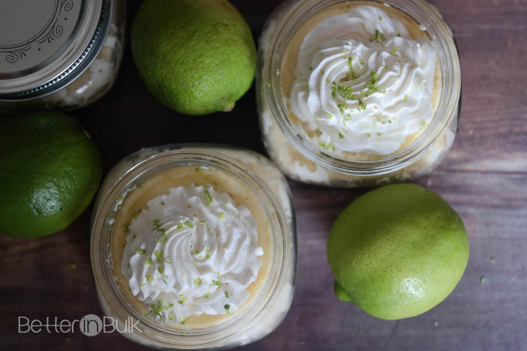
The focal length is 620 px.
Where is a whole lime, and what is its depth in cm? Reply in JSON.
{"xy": [397, 251], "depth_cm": 26.7}
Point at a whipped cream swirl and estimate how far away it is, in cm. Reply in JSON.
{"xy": [363, 83], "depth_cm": 25.9}
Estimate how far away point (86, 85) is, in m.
0.285
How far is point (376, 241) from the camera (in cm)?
26.9
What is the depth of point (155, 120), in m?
0.305
